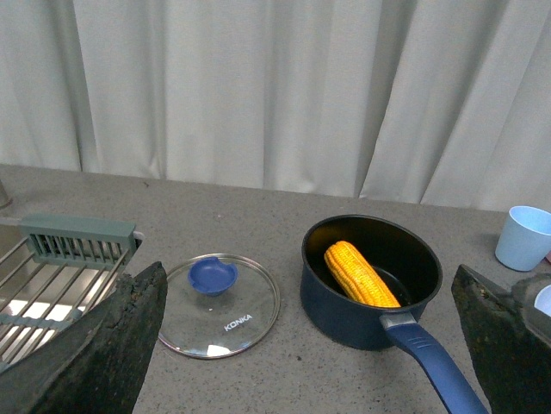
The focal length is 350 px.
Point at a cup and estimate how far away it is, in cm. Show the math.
Location: (525, 239)
Opposite edges: (516, 269), (537, 208)
Apparent size = sqrt((537 - 516)**2 + (269 - 208)**2) = 65 px
Physical size ~ 10.4 cm
Distance from the camera = focal length * physical size / apparent size = 350 * 10.4 / 65 = 56.0 cm
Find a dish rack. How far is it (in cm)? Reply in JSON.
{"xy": [62, 269], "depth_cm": 58.8}
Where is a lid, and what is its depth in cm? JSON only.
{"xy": [201, 308], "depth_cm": 44.9}
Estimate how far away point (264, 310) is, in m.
0.45
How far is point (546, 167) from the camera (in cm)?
64.6
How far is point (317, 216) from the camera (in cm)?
64.5
